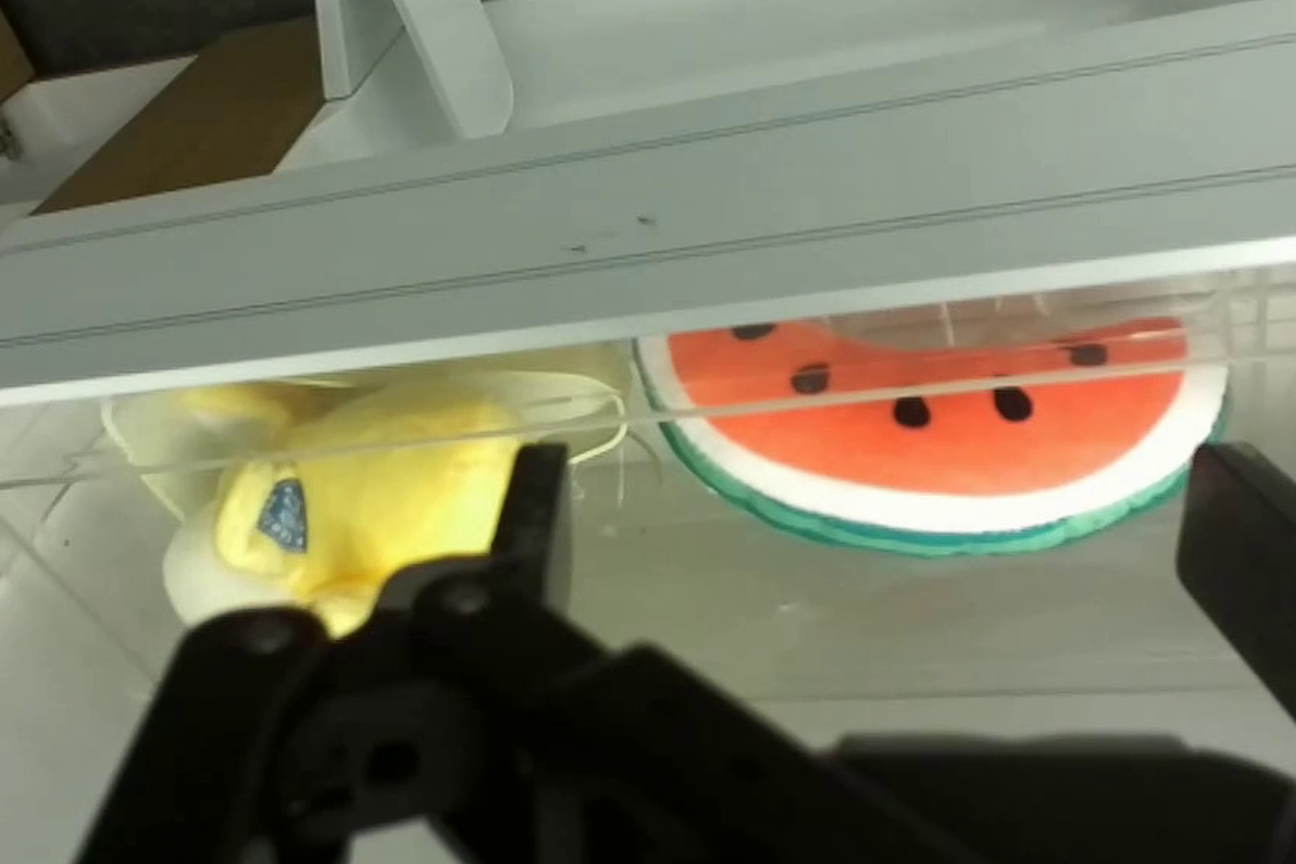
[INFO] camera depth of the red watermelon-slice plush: 252 mm.
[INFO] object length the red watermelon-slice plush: 120 mm.
